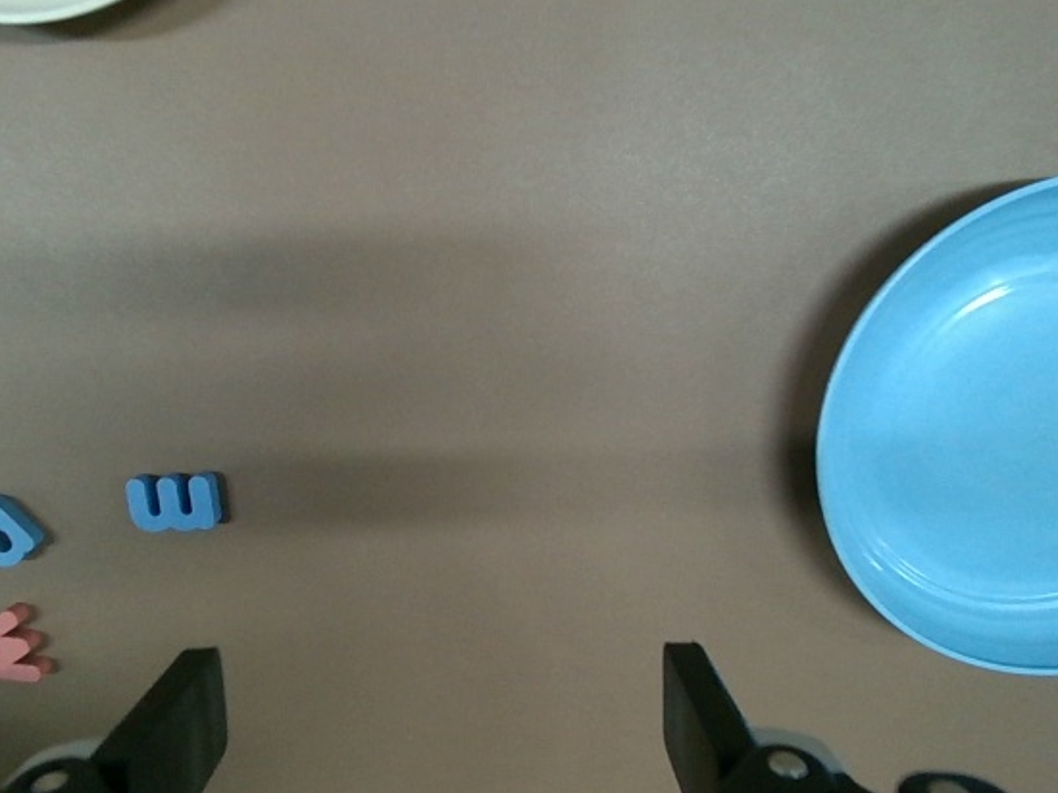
Prompt: so where's the small blue letter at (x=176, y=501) relative to the camera? x, y, z please, in inches, axes x right, y forward, z up.
Response: (-5.3, 12.3, -1.9)

